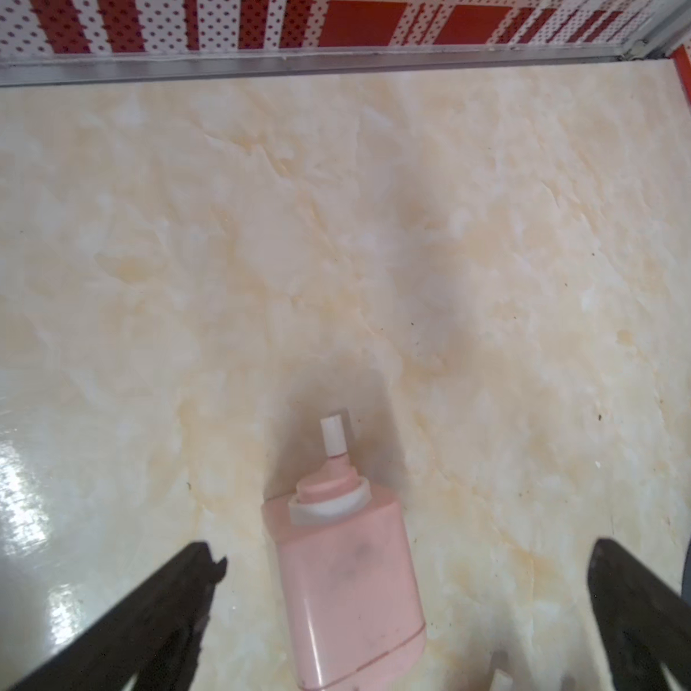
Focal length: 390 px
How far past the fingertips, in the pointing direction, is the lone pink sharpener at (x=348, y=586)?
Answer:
3.1 cm.
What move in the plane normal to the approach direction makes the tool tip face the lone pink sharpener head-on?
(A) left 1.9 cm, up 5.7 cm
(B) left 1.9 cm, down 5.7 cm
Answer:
(B) left 1.9 cm, down 5.7 cm
